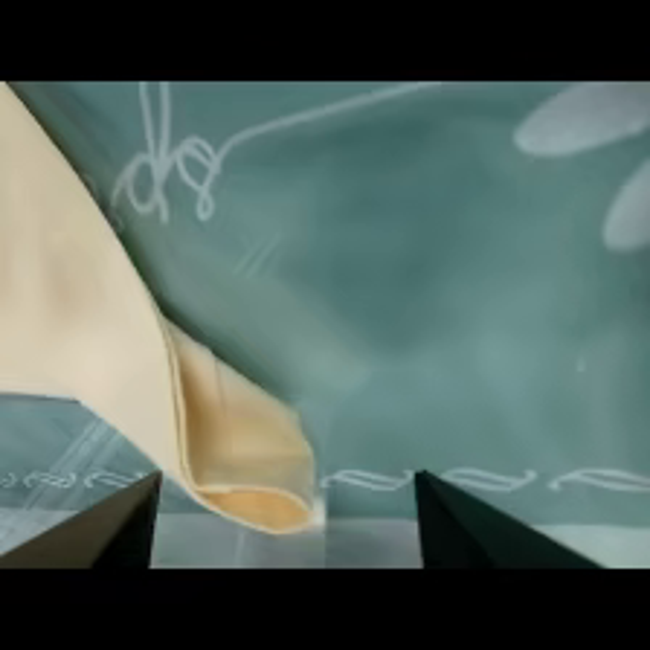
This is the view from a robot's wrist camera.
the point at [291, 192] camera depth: 0.180 m
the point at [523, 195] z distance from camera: 0.160 m
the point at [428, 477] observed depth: 0.190 m
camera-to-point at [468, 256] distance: 0.174 m
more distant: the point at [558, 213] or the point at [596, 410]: The point at [596, 410]
